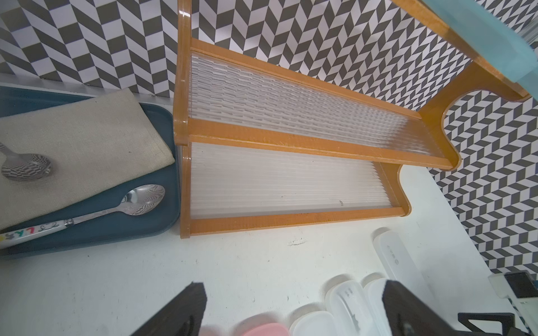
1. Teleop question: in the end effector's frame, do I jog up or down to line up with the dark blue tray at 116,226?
Shift down.
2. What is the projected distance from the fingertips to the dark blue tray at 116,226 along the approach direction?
Around 12.5 cm forward.
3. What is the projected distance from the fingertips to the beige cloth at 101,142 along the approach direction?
Around 19.6 cm forward.
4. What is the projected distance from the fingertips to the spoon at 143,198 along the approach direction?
Around 15.1 cm forward.
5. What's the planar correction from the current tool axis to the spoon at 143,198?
Go 18.9 cm to the left and 4.8 cm down.
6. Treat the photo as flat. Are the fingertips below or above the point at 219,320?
In the photo, the fingertips are above the point at 219,320.
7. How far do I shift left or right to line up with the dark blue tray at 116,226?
My estimate is 21.3 cm to the left.
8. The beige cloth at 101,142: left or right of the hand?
Pretty sure it's left.
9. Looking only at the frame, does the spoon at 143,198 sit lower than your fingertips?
No.
